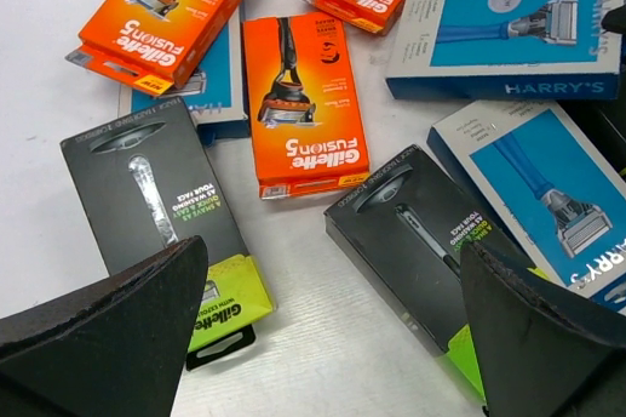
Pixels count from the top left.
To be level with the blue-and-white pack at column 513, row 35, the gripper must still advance 29 centimetres.
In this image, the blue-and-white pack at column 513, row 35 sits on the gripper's right.
